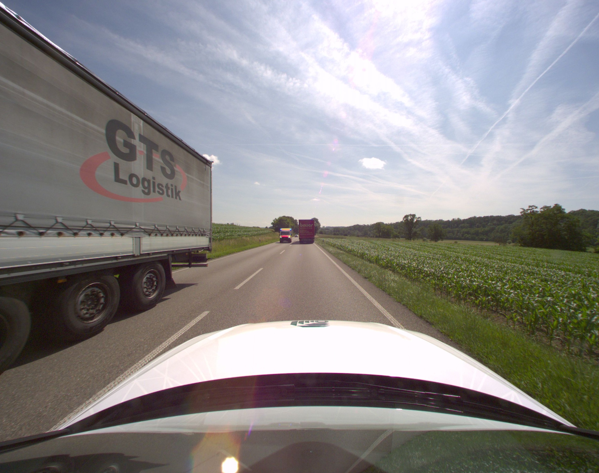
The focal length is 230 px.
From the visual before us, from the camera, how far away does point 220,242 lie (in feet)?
29.0

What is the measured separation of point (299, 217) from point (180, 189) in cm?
3126

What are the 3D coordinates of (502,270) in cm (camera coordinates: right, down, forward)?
(1277, 211, 1419)

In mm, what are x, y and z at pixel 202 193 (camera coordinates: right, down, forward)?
(-3065, -1340, 7388)

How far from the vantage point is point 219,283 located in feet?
25.0

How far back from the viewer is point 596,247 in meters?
65.0

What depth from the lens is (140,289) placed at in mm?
4744

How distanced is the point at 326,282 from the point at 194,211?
14.6 ft

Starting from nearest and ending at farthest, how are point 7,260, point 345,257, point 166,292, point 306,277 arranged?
point 7,260
point 166,292
point 306,277
point 345,257

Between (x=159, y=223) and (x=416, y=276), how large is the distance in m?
9.94

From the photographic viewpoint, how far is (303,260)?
13.6 m

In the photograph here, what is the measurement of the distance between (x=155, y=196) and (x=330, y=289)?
15.3 ft

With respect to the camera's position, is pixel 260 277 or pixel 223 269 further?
pixel 223 269

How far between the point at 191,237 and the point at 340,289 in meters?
4.42

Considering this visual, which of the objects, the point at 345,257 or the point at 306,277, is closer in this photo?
the point at 306,277

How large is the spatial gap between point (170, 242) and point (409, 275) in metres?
9.99

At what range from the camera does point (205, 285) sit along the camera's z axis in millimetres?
7158

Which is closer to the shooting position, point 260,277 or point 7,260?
point 7,260

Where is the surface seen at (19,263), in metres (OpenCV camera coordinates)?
(-3.20, 0.30, 2.75)

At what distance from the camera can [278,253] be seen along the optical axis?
1870cm

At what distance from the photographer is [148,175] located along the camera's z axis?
190 inches

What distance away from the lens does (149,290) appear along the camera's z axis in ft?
16.1

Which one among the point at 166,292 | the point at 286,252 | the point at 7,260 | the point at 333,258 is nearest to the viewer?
the point at 7,260
